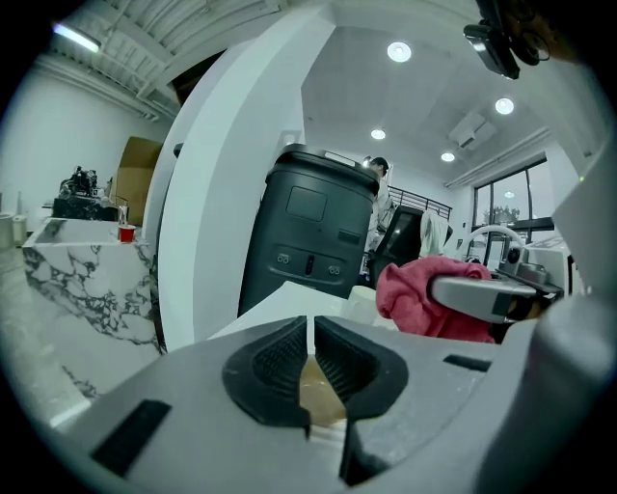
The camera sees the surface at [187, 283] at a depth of 32.9 cm.
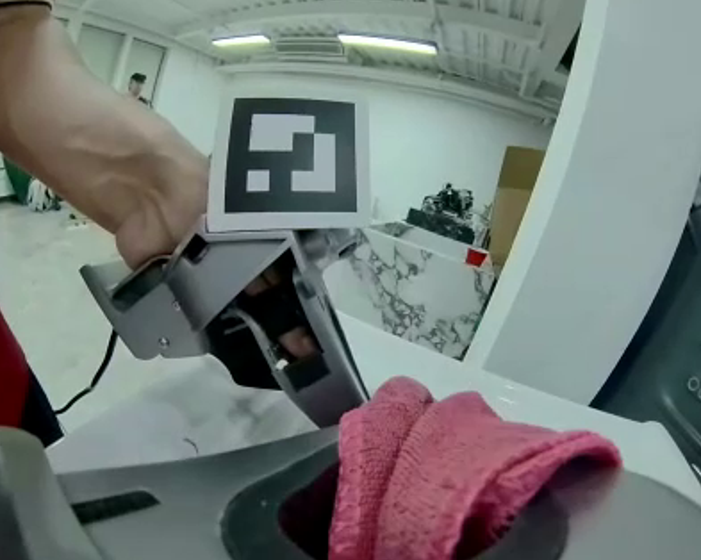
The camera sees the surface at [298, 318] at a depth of 12.8 cm.
